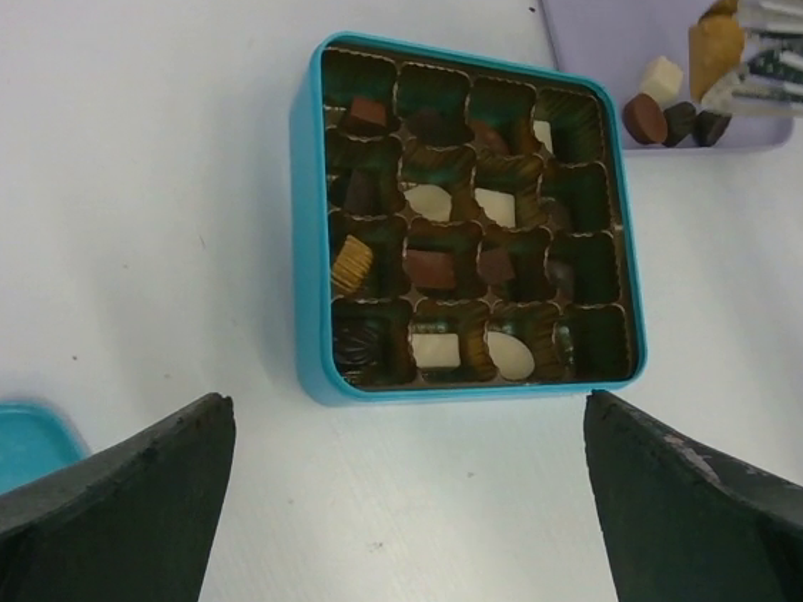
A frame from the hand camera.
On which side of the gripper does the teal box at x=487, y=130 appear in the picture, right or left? Right
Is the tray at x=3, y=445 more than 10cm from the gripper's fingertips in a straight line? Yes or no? Yes
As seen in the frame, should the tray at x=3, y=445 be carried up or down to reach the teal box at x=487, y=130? Up
